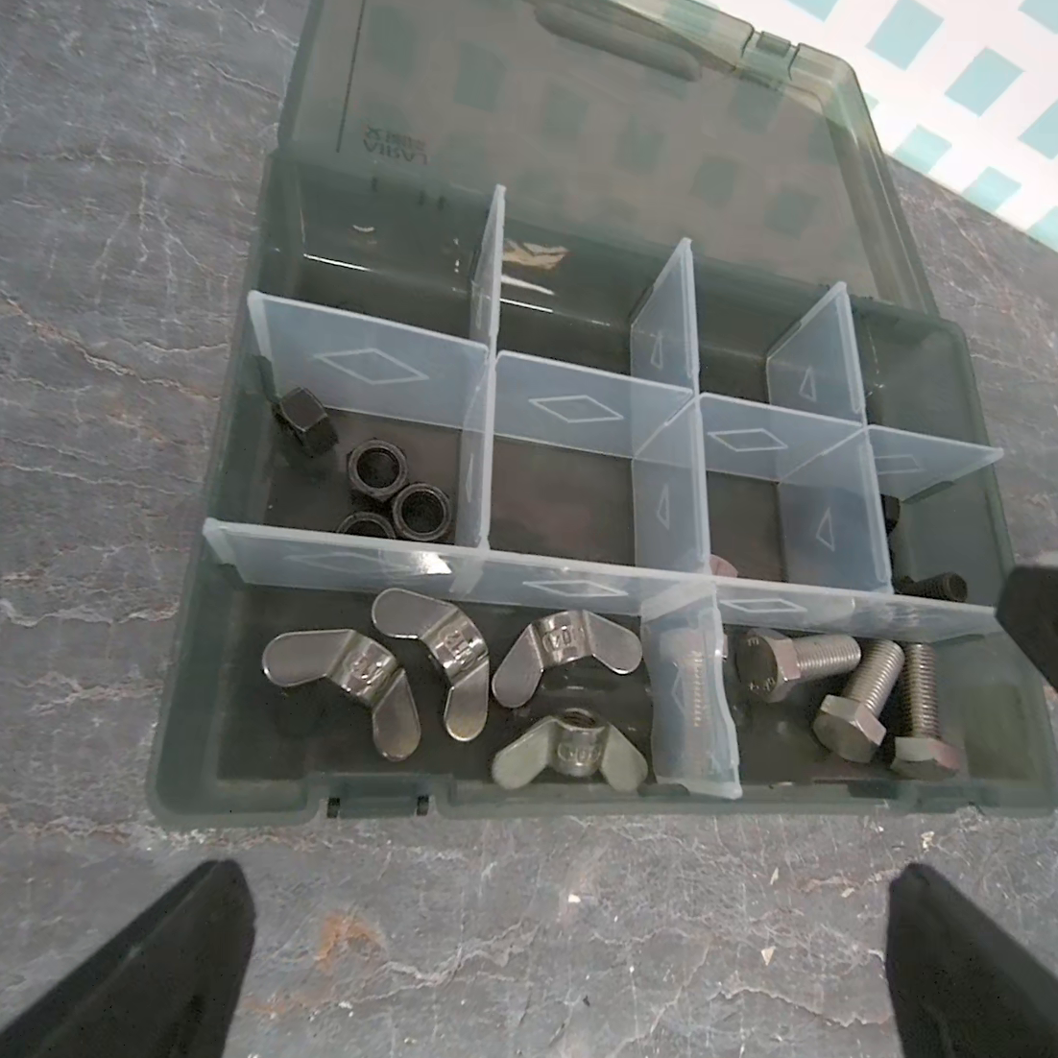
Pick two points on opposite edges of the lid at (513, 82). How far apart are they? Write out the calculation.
Physical size ≈ 30.9 cm
Opposite edges: (304, 34), (886, 170)
Apparent size = √((886 − 304)² + (170 − 34)²) = 598 px
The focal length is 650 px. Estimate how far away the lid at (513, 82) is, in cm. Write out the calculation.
Depth = focal length × physical size ÷ apparent size = 650 × 30.9 ÷ 598 = 33.6 cm
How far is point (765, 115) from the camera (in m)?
0.38
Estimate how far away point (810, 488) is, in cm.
27.1
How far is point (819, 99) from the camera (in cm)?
39.6
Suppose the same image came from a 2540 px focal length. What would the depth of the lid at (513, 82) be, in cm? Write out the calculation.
Depth = focal length × physical size ÷ apparent size = 2540 × 30.9 ÷ 598 = 131.2 cm
